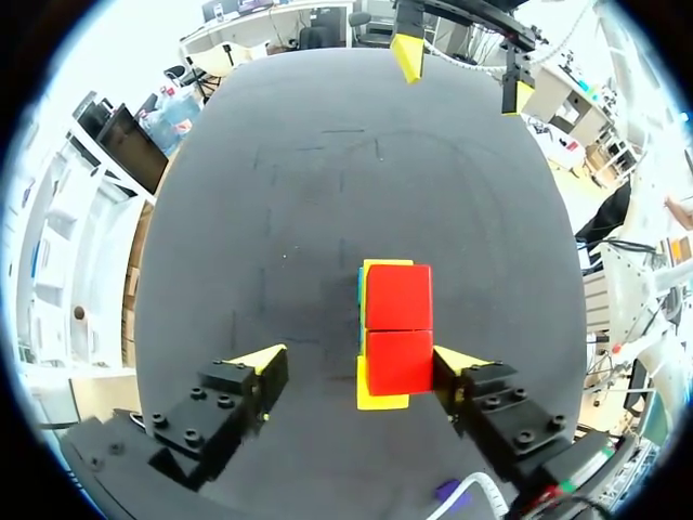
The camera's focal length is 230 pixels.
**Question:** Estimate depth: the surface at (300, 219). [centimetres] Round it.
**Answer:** Estimated at 24 cm.

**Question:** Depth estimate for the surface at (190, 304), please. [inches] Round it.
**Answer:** The depth is 8 in.

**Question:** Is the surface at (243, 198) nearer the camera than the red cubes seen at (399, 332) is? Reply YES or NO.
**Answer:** NO

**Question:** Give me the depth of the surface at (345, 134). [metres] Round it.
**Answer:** Close to 0.28 m.

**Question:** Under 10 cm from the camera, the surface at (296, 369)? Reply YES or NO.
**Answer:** NO

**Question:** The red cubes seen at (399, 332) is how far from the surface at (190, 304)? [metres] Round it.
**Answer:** 0.24 m or so.

